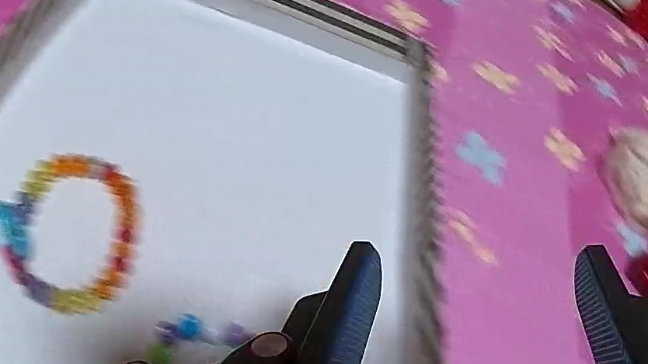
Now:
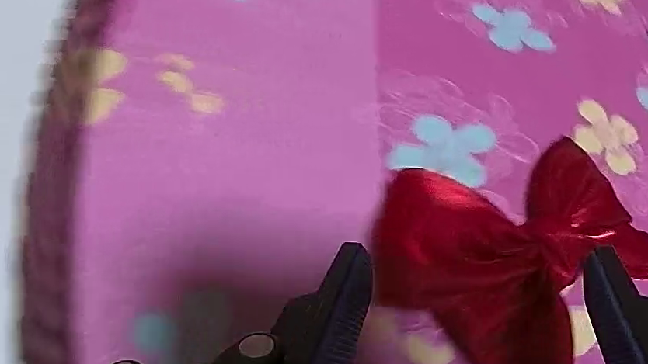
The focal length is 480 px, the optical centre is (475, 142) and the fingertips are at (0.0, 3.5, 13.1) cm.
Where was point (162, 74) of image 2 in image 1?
[455, 224]
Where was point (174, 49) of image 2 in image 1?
[460, 208]
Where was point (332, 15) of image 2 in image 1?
[547, 213]
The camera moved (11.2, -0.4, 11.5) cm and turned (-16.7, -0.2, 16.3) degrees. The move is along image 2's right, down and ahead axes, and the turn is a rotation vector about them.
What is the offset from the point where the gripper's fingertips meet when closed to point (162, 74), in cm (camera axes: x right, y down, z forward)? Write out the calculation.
Same point in image 1: (455, 224)
Lens distortion: too large to triangulate
Depth by eye ≈ 15.4 cm
Right of the camera ≈ -12.0 cm
Down from the camera ≈ -2.6 cm
Offset = (right, down, depth) − fingertips = (-12.0, -2.6, 15.4) − (0.0, 3.5, 13.1) = (-12.0, -6.1, 2.3) cm
Would the fingertips close on that exact spot? no
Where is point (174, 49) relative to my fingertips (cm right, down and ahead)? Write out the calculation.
Same point in image 1: (460, 208)
Lens distortion: too large to triangulate
Depth by eye ≈ 16.3 cm
Right of the camera ≈ -12.1 cm
Down from the camera ≈ -3.8 cm
Offset = (right, down, depth) − fingertips = (-12.1, -3.8, 16.3) − (0.0, 3.5, 13.1) = (-12.1, -7.3, 3.2) cm
Would the fingertips close on that exact spot? no
